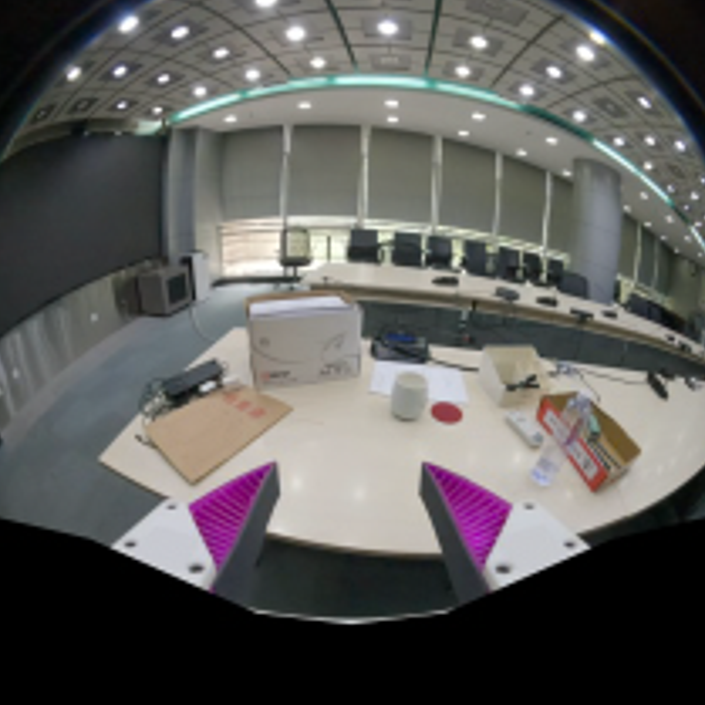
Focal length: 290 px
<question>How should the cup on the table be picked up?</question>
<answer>Grip its sides gently, keeping it upright.</answer>
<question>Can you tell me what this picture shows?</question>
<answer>A two-jawed gripper with purple ribbed inner pads faces a pale table holding boxes, a cup, papers and a clear bottle, in a large meeting room with rows of dark chairs.</answer>
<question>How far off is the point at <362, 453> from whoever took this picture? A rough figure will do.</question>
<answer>622 mm</answer>
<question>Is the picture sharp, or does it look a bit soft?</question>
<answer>It looks a bit soft, with fine details blurred.</answer>
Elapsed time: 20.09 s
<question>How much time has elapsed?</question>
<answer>20.09 s</answer>
